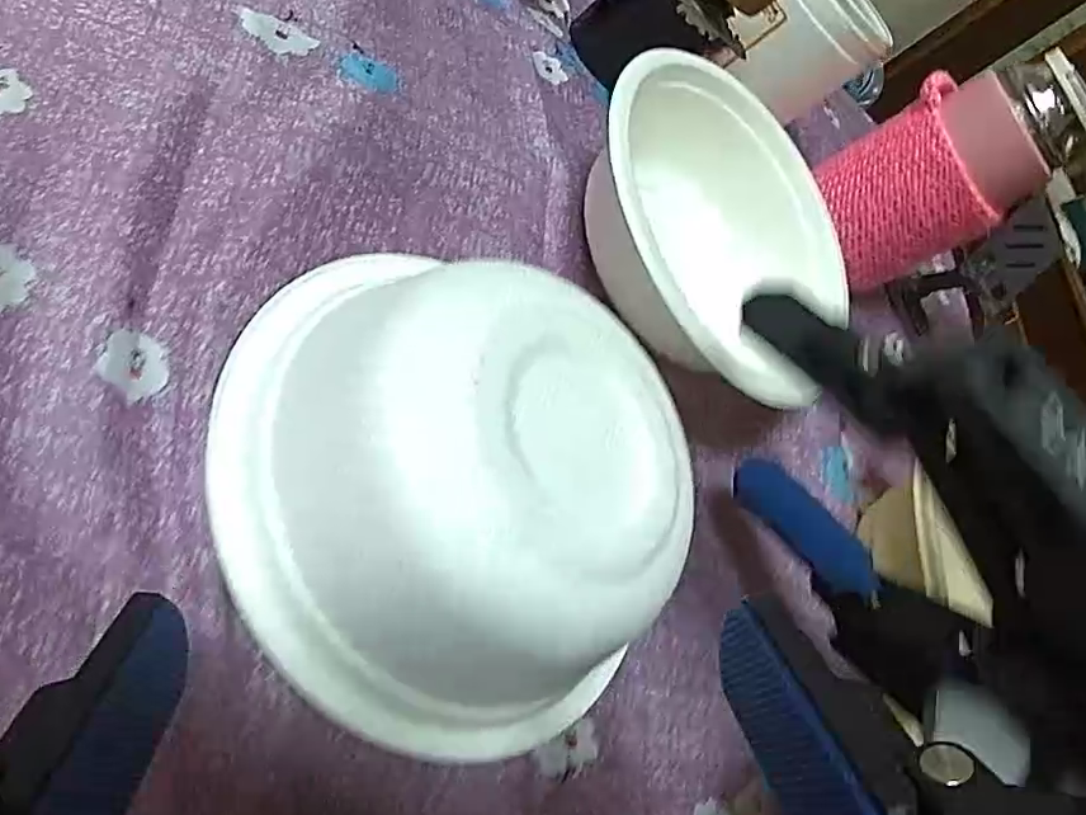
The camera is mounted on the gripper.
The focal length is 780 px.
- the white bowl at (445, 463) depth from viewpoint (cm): 14.1
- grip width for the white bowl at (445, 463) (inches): 4.2
